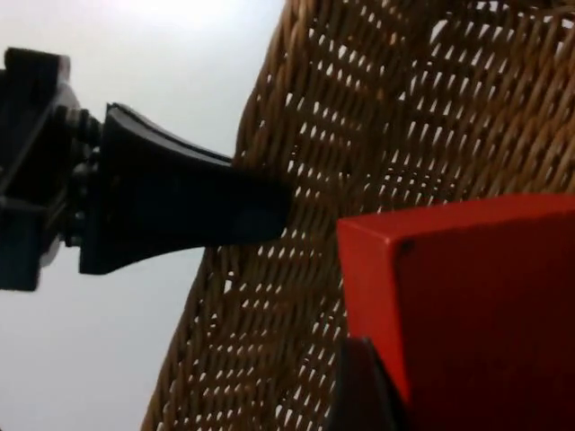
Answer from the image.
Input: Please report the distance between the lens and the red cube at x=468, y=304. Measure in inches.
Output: ~4.0 inches
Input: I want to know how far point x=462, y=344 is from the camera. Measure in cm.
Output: ~10.1 centimetres
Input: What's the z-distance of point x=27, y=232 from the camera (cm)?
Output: ~14.4 centimetres
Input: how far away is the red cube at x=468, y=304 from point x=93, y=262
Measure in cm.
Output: ~12.9 centimetres
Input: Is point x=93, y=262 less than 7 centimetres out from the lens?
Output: No
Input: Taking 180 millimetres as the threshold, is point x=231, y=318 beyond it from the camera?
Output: Yes
